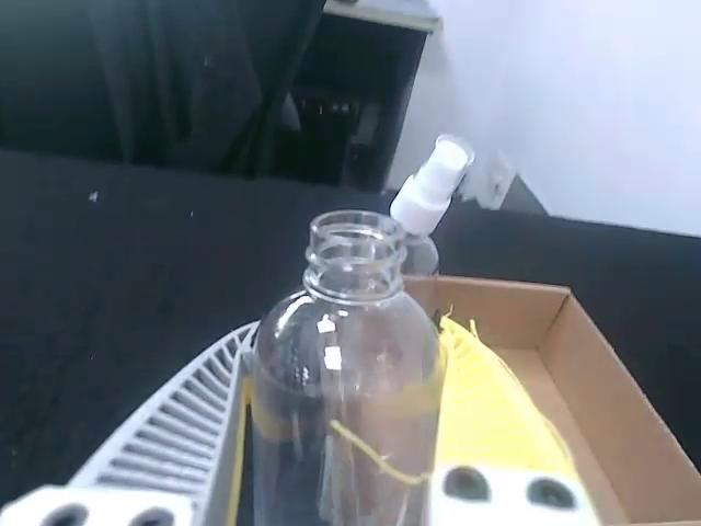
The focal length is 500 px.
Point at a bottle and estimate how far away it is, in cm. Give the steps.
Position in the image: (348, 369)
Opposite edges: (253, 368), (441, 368)
Apparent size = 441 - 253 = 188 px
Real size ≈ 4.1 cm
Distance from the camera = focal length · real size / apparent size = 500 · 4.1 / 188 = 10.9 cm
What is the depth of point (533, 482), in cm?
7.7
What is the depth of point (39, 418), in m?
0.25
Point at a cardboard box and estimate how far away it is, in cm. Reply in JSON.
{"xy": [641, 479], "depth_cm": 26.0}
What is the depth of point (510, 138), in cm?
151.0
